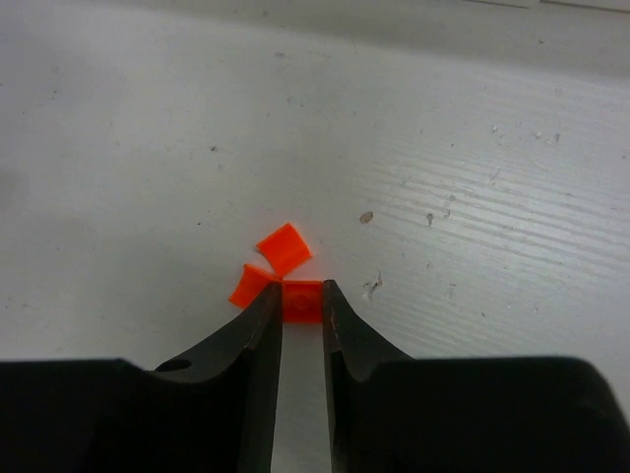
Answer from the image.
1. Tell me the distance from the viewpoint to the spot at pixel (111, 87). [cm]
Approximately 17.1 centimetres.
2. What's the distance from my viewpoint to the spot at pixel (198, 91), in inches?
6.6 inches, roughly.
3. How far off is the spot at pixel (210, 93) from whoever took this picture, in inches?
That's 6.5 inches.
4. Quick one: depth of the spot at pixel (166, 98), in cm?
It's about 16.8 centimetres away.
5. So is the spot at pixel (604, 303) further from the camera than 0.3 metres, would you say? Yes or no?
No
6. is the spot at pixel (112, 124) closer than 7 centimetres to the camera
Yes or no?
No
